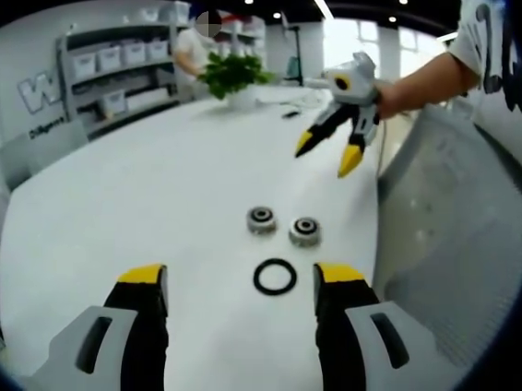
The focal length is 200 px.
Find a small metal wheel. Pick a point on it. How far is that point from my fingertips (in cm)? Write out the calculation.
Where the fingertips would meet: pixel (242, 266), depth ≈ 11.6 cm
Small metal wheel: pixel (260, 216), depth ≈ 25.8 cm
Ahead = object depth - fingertip depth = 25.8 - 11.6 = 14.2 cm
Right of the fingertips ≈ 2.8 cm
Down from the fingertips ≈ -0.3 cm
Distance = √(ahead² + right² + down²) = √(14.2² + 2.8² + (-0.3)²) = 14.5 cm
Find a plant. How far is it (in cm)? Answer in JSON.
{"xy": [229, 75], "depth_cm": 80.2}
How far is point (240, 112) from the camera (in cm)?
91.1
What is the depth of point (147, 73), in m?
2.42
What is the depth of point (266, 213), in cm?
25.8
